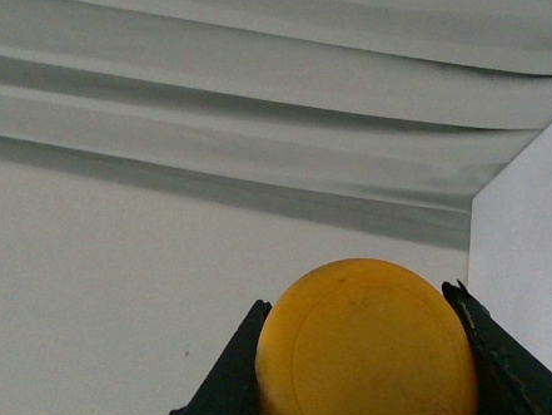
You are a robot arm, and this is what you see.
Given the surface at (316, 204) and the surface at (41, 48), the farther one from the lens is the surface at (316, 204).
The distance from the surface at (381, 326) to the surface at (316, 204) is 76.6 cm.
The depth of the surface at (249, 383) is 7.4 cm.
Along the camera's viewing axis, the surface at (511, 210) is 66.0 cm out.
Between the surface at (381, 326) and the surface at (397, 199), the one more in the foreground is the surface at (381, 326).
